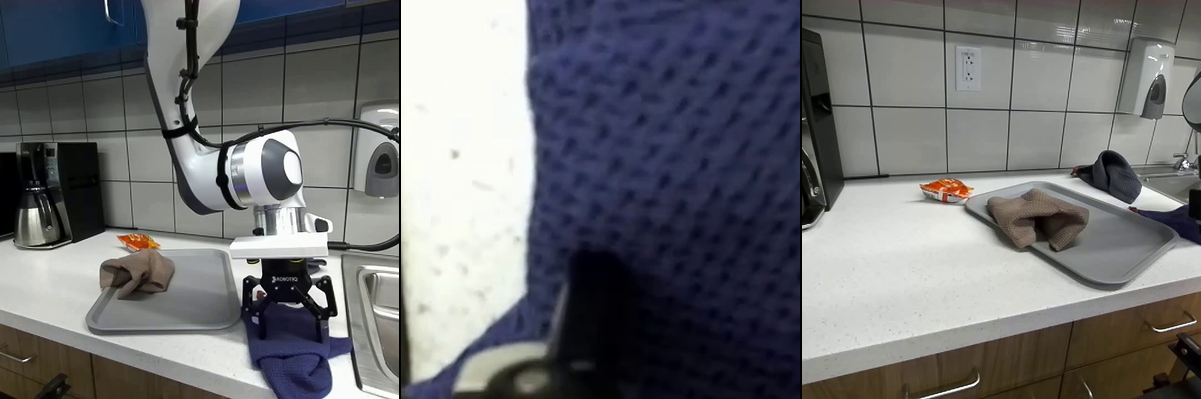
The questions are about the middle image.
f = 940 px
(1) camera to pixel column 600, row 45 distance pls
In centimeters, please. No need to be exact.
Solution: ~14 cm.
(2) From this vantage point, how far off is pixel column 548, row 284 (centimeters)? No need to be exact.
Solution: ~15 cm.
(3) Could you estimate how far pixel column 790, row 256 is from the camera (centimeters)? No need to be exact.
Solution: ~14 cm.
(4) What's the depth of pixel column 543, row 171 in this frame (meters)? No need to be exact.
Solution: ~0.15 m.
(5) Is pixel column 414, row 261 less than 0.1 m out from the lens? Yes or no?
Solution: No.
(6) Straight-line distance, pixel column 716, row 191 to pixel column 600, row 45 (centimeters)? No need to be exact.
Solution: ~3 cm.
